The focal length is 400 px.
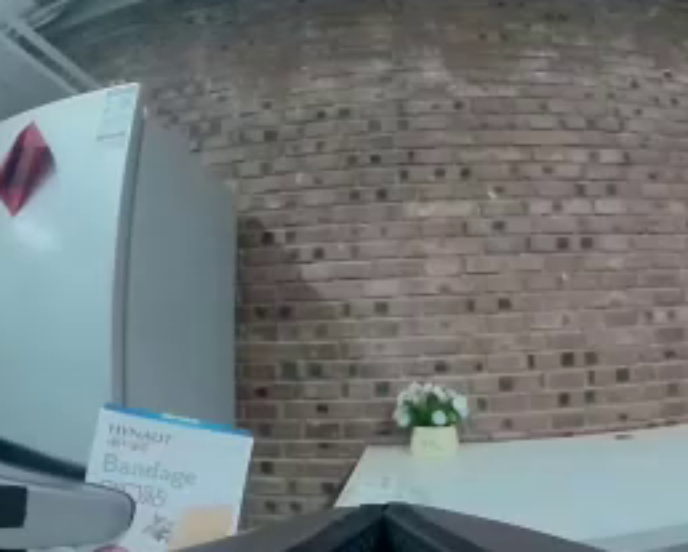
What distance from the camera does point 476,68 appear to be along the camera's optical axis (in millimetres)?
1222

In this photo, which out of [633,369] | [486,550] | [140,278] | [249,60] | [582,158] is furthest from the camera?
[249,60]

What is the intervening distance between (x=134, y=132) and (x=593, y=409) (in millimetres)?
1326

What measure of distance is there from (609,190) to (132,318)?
1319 mm

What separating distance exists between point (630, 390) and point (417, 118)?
42.27 inches

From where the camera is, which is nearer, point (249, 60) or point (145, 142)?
point (145, 142)

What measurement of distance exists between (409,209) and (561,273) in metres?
0.494

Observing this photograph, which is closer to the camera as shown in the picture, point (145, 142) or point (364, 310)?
point (145, 142)

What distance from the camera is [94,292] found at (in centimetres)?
63.6

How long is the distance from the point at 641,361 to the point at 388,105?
3.706 ft

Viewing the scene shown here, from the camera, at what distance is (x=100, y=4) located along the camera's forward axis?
1.530 meters

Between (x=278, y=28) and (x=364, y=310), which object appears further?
(x=278, y=28)

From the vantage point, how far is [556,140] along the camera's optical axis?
1.145 metres

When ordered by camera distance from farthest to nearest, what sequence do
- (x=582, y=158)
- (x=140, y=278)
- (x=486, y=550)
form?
(x=582, y=158) > (x=140, y=278) > (x=486, y=550)

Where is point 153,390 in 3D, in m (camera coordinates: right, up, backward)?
(-0.372, -0.216, -0.738)

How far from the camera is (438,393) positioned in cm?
98.2

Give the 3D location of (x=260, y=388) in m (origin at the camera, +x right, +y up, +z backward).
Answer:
(-0.254, -0.329, -1.171)

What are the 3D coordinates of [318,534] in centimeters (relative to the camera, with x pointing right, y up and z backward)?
(-0.7, -6.1, -8.5)

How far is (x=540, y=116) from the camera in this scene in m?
1.164

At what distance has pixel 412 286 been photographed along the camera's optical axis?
3.758 ft

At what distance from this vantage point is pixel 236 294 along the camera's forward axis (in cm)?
122.0

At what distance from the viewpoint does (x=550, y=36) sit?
1.203m

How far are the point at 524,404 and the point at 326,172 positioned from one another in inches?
35.95
